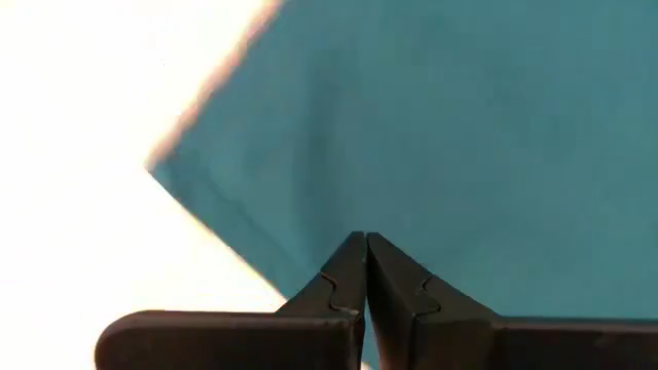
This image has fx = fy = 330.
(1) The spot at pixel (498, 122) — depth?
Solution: Approximately 12.3cm
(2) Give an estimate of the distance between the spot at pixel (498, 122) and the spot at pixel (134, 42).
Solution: Approximately 14.4cm
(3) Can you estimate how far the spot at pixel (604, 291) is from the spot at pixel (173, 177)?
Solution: Approximately 16.7cm
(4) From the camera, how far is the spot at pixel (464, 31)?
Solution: Approximately 12.5cm
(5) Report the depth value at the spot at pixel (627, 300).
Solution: Approximately 12.1cm
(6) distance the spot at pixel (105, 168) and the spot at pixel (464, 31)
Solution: Approximately 14.8cm
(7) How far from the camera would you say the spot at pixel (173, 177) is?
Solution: Approximately 12.8cm
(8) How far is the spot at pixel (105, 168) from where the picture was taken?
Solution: Approximately 12.9cm
